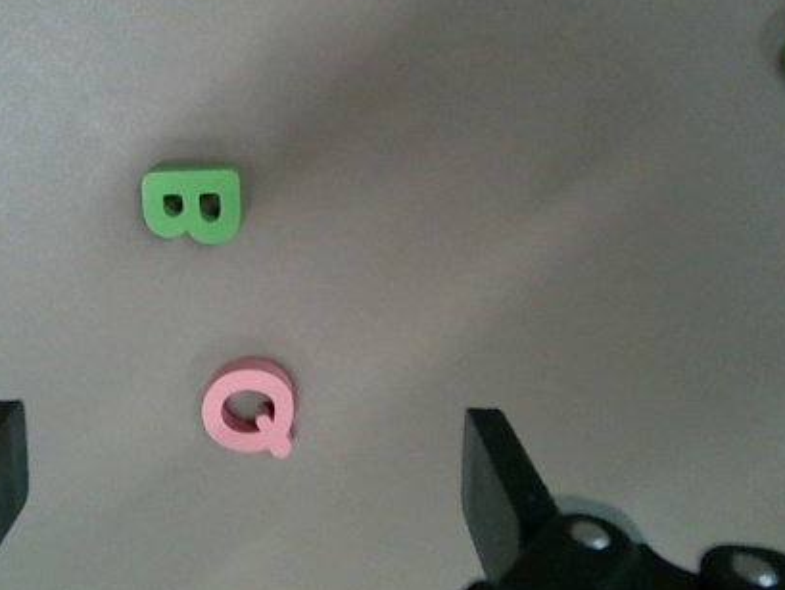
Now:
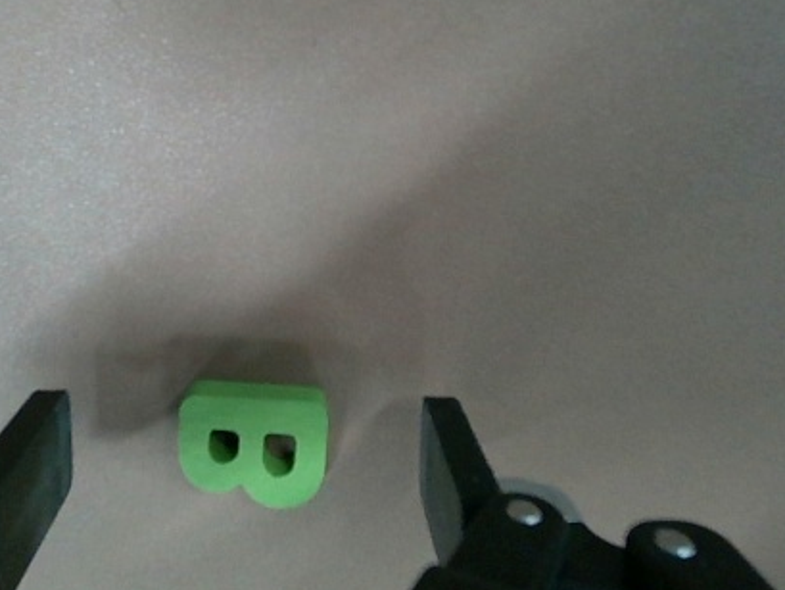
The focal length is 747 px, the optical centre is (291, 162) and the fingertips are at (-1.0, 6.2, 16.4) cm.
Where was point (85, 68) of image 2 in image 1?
out of view
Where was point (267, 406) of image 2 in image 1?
[199, 175]
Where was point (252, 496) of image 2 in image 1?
[195, 238]
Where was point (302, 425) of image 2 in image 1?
[222, 185]
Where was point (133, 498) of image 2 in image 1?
[116, 248]
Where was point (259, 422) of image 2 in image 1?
[195, 186]
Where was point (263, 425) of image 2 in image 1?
[198, 188]
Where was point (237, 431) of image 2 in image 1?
[180, 194]
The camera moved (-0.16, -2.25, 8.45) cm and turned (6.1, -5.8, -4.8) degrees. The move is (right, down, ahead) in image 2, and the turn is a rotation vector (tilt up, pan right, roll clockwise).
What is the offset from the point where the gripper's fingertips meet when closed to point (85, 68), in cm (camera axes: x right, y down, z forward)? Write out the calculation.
Match in image 1: out of view, so can't triangulate
Depth by eye ≈ 15.3 cm
Right of the camera = (x − centre x) × depth / focal length = (85 − 291) × 15.3 / 747 = -4.2 cm
Down from the camera = (y − centre y) × depth / focal length = (68 − 162) × 15.3 / 747 = -1.9 cm
Offset = (right, down, depth) − fingertips = (-4.2, -1.9, 15.3) − (-1.0, 6.2, 16.4) = (-3.2, -8.1, -1.1) cm
If I closed now, would that point be between the fingertips? no
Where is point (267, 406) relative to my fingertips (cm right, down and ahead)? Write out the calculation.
Match in image 1: (199, 175)
Lens distortion: small
Corrected for the turn = (199, 175) rotated by (-6.1, 5.8, 4.8) degrees = (271, 250)
Shift in y = 250 − 406 = -156 px
Pixels from centre = 250 − 162 = 88 px
Depth = (focal length × move down − pixels from centre × move ahead) / shift = (747 × (-2.25) − 88 × 8.45) / (-156) = (-1680.75 − 743.6) / (-156) = -2424.35 / (-156) = 15.5 cm
Right of the camera = (x − centre x) × depth / focal length = (267 − 291) × 15.5 / 747 = -0.5 cm
Down from the camera = (y − centre y) × depth / focal length = (406 − 162) × 15.5 / 747 = 5.1 cm
Offset = (right, down, depth) − fingertips = (-0.5, 5.1, 15.5) − (-1.0, 6.2, 16.4) = (0.5, -1.1, -0.9) cm
If I closed now, would that point be between the fingertips? maybe
